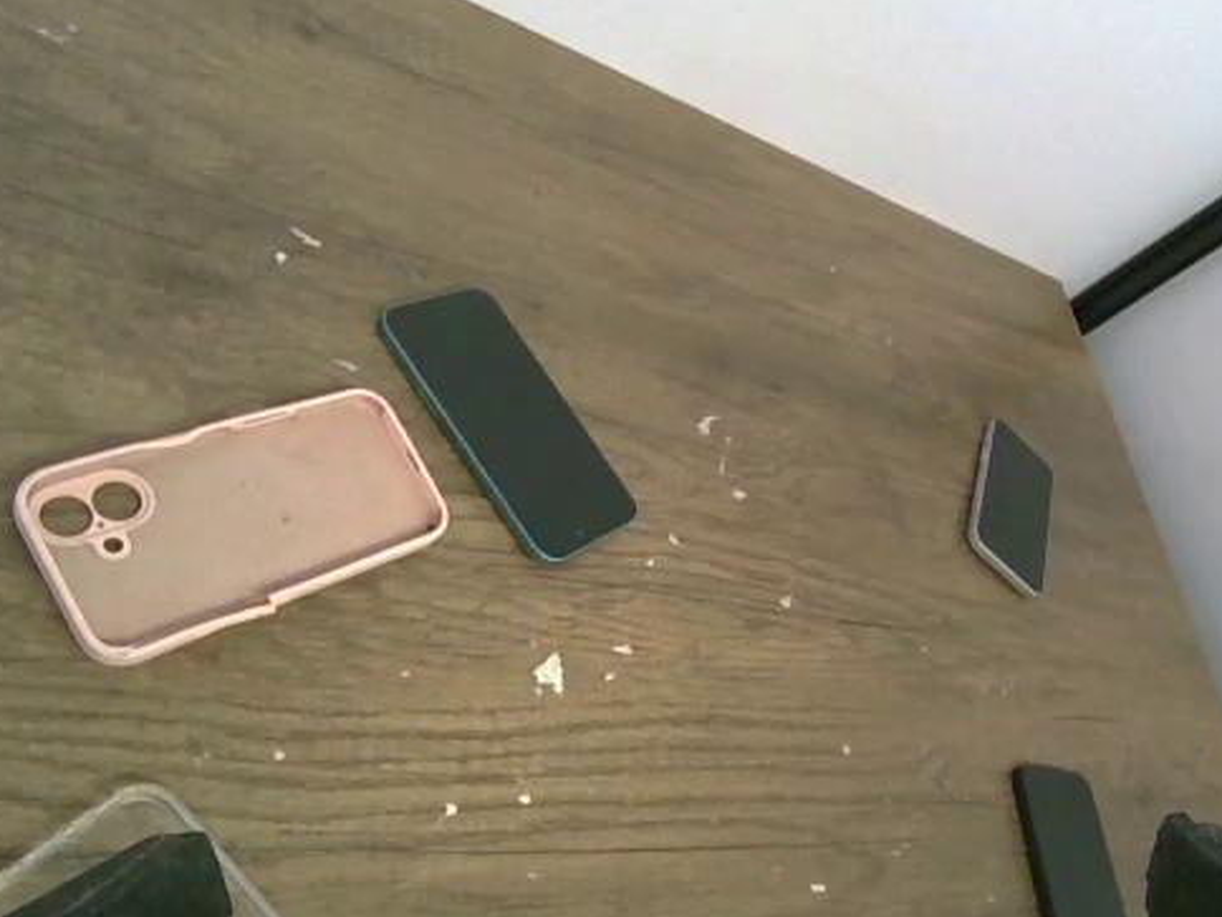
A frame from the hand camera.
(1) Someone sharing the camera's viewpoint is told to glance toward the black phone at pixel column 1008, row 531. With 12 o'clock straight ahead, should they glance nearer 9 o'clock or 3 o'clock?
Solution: 3 o'clock
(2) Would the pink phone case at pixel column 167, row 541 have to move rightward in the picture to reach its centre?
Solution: yes
